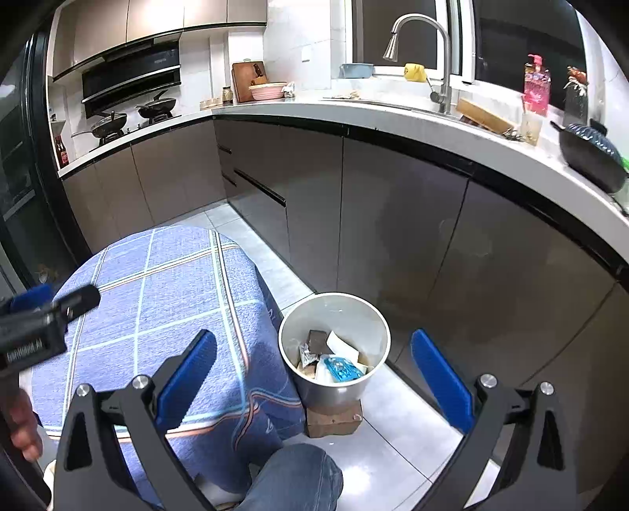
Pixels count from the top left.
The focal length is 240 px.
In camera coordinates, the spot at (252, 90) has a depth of 53.1 inches.
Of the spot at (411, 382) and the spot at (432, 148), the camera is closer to the spot at (432, 148).
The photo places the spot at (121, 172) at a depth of 45.2 inches.
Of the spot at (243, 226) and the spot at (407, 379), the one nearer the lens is the spot at (407, 379).
